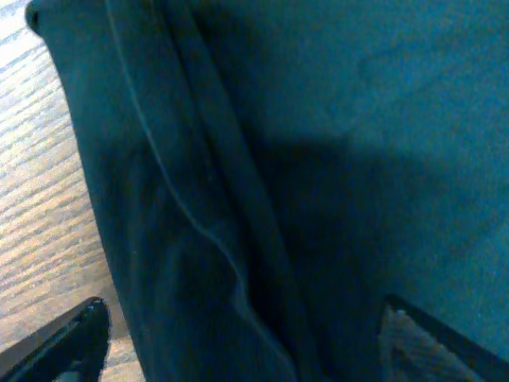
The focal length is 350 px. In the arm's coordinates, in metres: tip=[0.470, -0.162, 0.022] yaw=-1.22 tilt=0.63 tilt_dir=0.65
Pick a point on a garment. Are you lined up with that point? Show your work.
Garment: at (327, 148)
Where the gripper would land, going straight down: (247, 301)
Gap right in the picture ≈ 0.027 m
Gap up in the picture ≈ 0.052 m
Picture right, in the arm's axes = (cos(yaw), sin(yaw)) = (cos(-1.22), sin(-1.22)) = (0.344, -0.939)
Picture up, in the arm's axes = (-sin(yaw), cos(yaw)) = (0.939, 0.344)
Move = gap right × picture right + gap up × picture up = 0.027 × (0.344, -0.939) + 0.052 × (0.939, 0.344) = (0.058, -0.007) m
Goal = tip + move = (0.470, -0.162) + (0.058, -0.007) = (0.528, -0.169) m
Distance to move = √(0.058² + (-0.007)²) = 0.058 m
Lined up (within 0.02 m)? 0.058 ≥ 0.02, so no
